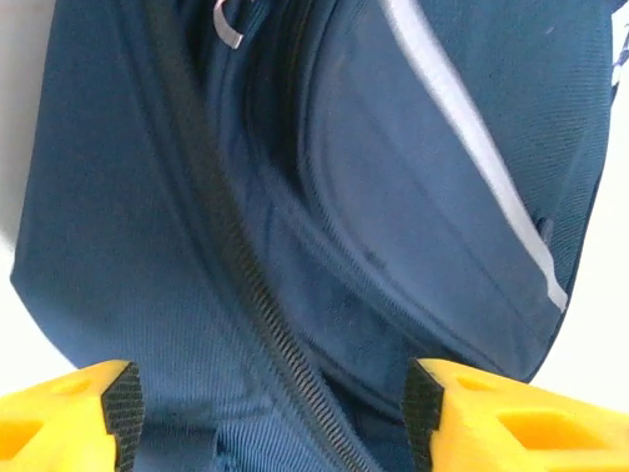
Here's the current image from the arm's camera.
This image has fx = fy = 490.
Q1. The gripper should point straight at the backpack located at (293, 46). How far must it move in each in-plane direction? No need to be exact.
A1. 4 mm to the right; 53 mm up.

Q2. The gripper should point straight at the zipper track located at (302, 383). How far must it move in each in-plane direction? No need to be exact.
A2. 6 mm to the right; 7 mm down.

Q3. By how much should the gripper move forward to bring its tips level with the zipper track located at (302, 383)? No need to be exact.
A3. Around 6 mm.

